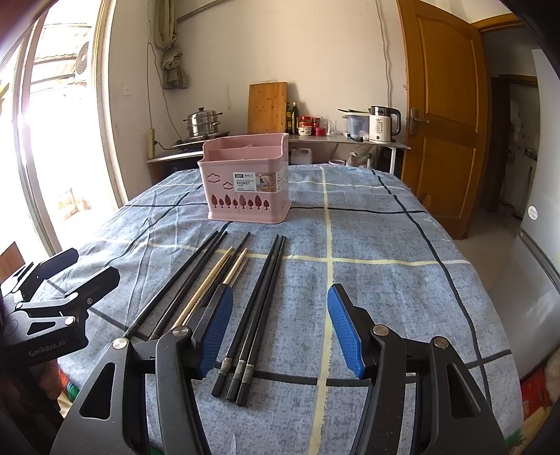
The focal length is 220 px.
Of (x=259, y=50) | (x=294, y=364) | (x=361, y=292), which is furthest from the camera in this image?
(x=259, y=50)

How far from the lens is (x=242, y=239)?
0.314 m

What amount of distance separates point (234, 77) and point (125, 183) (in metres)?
1.170

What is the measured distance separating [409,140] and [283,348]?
1471mm

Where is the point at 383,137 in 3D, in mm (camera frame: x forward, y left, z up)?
(1074, -620, 581)

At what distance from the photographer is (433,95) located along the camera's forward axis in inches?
35.85

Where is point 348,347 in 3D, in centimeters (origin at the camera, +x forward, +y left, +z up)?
(7.7, -2.9, -4.6)

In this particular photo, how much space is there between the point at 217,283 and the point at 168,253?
11.0cm

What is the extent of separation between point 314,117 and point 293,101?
21.0 centimetres

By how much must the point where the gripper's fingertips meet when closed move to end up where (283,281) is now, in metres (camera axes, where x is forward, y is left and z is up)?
(0.108, -0.004, -0.015)

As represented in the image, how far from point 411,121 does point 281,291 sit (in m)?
1.432

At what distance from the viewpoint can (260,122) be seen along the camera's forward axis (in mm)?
1498

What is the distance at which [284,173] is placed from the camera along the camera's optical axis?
34.4cm

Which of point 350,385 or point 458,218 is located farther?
point 458,218

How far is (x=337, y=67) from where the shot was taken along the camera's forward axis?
1.221 m

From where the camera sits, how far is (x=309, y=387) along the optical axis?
13.3 centimetres

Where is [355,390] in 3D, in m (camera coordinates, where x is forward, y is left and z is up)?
(0.125, -0.058, -0.118)

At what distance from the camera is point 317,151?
5.207ft

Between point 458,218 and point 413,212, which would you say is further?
point 458,218

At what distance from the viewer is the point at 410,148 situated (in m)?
1.047

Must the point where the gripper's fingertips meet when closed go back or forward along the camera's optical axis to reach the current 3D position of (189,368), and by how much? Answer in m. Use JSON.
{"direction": "back", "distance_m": 0.069}

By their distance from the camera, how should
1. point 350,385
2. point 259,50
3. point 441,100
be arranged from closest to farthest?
1. point 350,385
2. point 441,100
3. point 259,50

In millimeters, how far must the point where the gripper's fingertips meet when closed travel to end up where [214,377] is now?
97

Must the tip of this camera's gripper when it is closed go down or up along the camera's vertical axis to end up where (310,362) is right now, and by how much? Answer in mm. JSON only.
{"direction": "down", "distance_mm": 67}

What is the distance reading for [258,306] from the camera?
208 millimetres

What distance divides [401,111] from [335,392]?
1.863 m

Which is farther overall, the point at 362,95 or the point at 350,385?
the point at 362,95
